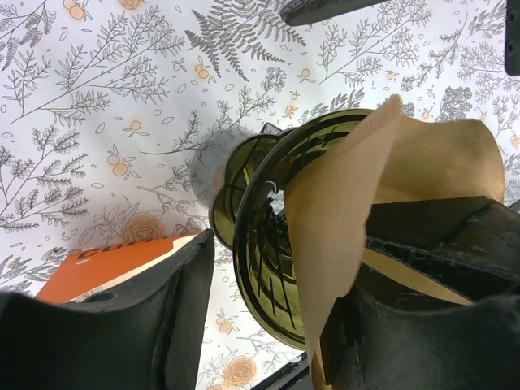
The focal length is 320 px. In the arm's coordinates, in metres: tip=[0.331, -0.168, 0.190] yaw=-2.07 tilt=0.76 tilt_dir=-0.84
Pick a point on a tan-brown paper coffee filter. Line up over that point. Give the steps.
Tan-brown paper coffee filter: pixel (465, 166)
Going straight down, the gripper lands at: (207, 189)
Error right in the picture ~ 0.077 m
Error up in the picture ~ 0.034 m
Picture right, in the arm's axes = (cos(yaw), sin(yaw)) = (cos(-2.07), sin(-2.07)) = (-0.479, -0.878)
Picture up, in the arm's axes = (-sin(yaw), cos(yaw)) = (0.878, -0.479)
Move = error right * picture right + error up * picture up = 0.077 * (-0.479, -0.878) + 0.034 * (0.878, -0.479) = (-0.007, -0.084) m
New position = tip + move = (0.331, -0.168) + (-0.007, -0.084) = (0.324, -0.252) m
Distance to move = sqrt((-0.007)**2 + (-0.084)**2) = 0.084 m
Already lined up (within 0.02 m)? 0.084 >= 0.02, so no
